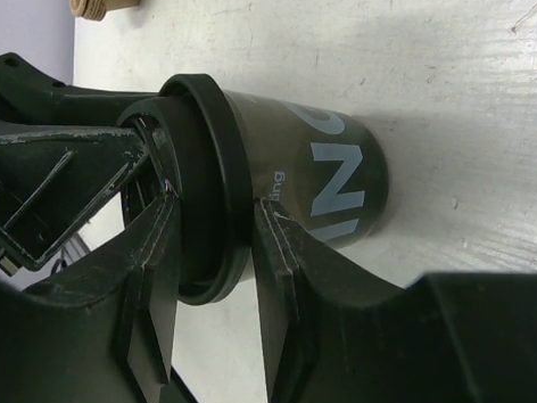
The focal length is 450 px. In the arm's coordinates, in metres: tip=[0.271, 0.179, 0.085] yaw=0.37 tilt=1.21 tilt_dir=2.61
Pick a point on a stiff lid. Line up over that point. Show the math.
Stiff lid: at (201, 120)
Spot straight below the gripper: (350, 178)
Offset right in the image ~ -0.007 m
Offset up in the image ~ 0.024 m
Image right, in the arm's axes = (cos(yaw), sin(yaw)) = (cos(0.37), sin(0.37)) = (0.932, 0.362)
Image up, in the arm's axes = (-sin(yaw), cos(yaw)) = (-0.362, 0.932)
Move = offset right * image right + offset up * image up = -0.007 * (0.932, 0.362) + 0.024 * (-0.362, 0.932) = (-0.015, 0.020) m
New position = tip + move = (0.271, 0.179) + (-0.015, 0.020) = (0.256, 0.199) m
Distance to move = sqrt((-0.015)**2 + 0.020**2) = 0.025 m
Lined up before the move (within 0.02 m)? 0.025 >= 0.02, so no
